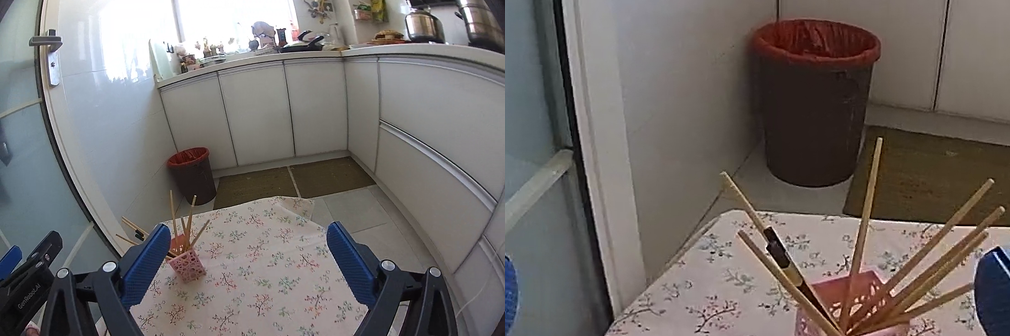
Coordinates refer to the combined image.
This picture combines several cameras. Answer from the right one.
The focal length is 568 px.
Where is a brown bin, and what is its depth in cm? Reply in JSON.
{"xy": [815, 110], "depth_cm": 110.9}
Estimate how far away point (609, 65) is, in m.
0.494
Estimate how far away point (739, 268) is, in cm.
60.4
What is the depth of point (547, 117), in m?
0.444
